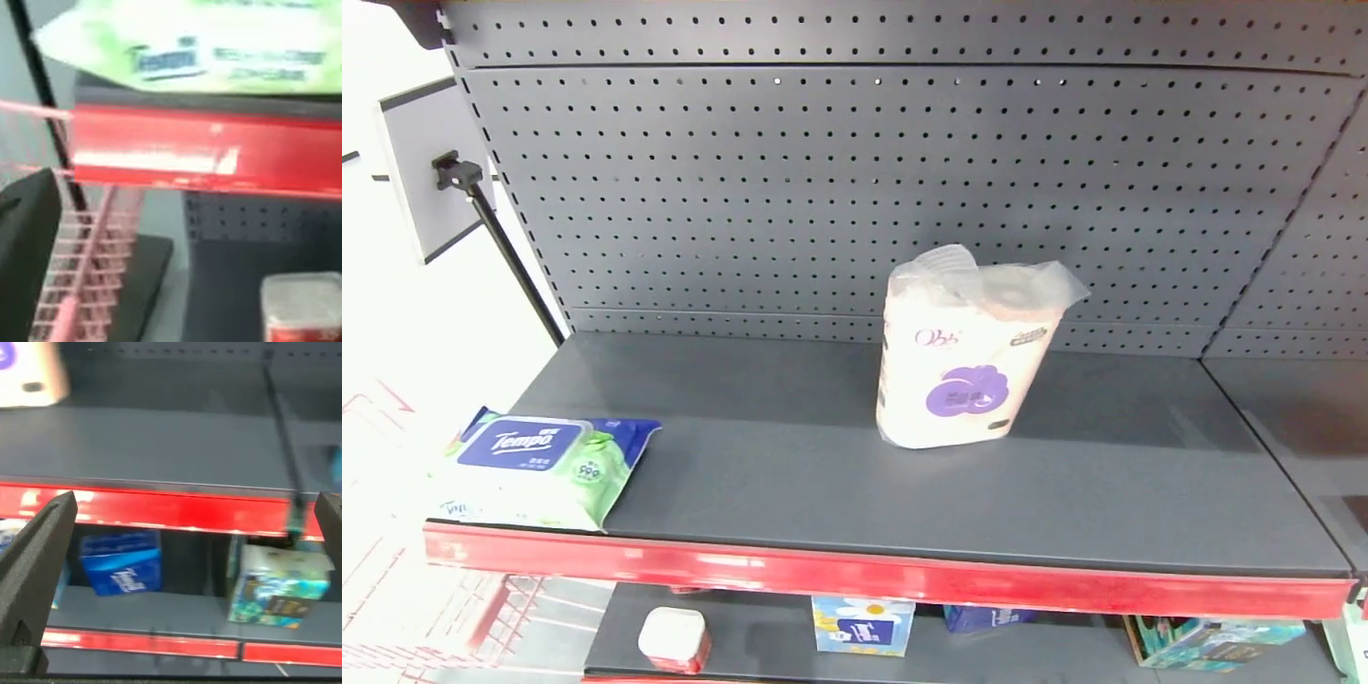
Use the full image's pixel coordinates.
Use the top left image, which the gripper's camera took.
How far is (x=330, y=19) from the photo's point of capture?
0.298 metres

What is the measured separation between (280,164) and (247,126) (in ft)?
0.081

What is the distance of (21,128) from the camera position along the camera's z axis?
195.0cm

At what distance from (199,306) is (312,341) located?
0.154 meters

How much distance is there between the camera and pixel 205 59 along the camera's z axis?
1.047 feet

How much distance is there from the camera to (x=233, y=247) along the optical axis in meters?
0.828

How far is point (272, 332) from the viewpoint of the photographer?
0.661 meters

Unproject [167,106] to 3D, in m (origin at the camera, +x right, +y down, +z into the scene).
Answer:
(-0.001, -0.032, 0.340)

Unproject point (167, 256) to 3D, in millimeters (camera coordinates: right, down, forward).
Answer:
(-7, 191, 1499)

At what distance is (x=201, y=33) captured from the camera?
12.43 inches

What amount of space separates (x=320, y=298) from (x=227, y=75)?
1.327ft

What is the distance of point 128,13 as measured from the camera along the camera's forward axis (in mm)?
324

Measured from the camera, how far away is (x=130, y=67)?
1.090ft

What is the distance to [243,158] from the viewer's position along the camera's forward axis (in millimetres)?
333

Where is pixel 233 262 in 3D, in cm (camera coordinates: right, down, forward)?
(7.7, 11.2, 81.1)

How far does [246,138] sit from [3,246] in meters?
0.230
